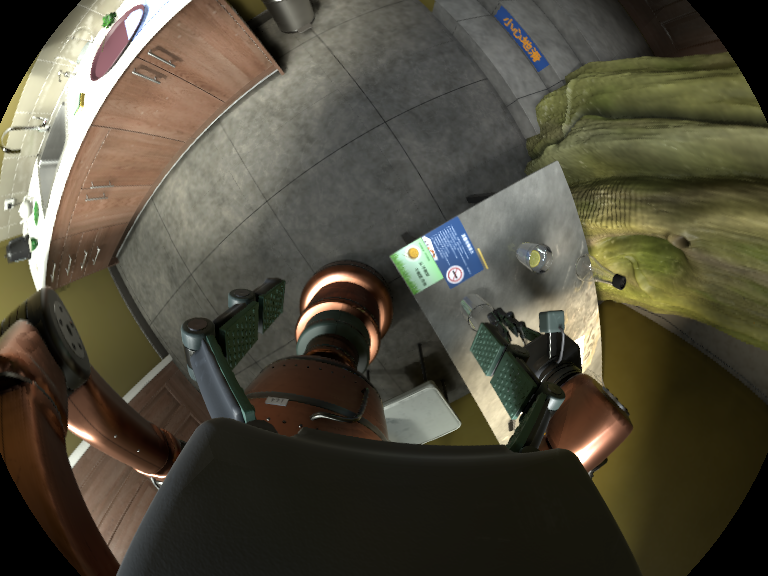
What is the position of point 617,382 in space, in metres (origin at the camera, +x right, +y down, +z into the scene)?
(1.419, 0.574, 0.982)

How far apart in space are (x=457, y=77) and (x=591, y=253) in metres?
1.254

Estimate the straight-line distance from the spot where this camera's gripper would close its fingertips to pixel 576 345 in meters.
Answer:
0.245

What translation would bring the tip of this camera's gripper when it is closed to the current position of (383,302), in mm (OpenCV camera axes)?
(-2, 54, 1116)

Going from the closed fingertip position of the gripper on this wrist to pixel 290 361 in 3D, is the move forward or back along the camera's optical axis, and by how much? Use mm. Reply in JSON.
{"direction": "forward", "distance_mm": 412}

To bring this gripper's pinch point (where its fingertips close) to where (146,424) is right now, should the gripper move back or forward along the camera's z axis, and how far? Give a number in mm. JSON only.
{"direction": "forward", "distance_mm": 49}

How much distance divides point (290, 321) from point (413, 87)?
160.5cm

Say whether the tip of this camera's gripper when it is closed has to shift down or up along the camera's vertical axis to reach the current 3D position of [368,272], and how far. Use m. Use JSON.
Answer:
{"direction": "up", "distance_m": 0.099}

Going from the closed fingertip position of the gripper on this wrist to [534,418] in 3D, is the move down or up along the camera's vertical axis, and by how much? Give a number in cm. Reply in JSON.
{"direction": "down", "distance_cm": 3.2}

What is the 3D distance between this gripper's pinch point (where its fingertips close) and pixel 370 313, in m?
0.871

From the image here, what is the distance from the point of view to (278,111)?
111.9 centimetres

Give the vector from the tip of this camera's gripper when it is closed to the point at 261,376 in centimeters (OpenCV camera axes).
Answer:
(-28.9, 18.8, 35.2)

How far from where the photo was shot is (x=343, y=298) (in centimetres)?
101.3

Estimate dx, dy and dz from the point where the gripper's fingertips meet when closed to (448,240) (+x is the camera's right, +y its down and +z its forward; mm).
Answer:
(170, -145, 471)

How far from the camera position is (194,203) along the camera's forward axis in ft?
4.141

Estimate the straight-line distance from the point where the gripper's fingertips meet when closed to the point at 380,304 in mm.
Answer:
1118

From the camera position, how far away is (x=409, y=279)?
671 millimetres

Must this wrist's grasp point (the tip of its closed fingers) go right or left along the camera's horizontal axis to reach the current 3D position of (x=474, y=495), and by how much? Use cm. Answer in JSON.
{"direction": "right", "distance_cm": 1.7}

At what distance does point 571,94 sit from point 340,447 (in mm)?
1464

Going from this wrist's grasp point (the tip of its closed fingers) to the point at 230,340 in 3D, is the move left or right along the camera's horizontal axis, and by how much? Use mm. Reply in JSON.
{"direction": "left", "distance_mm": 66}
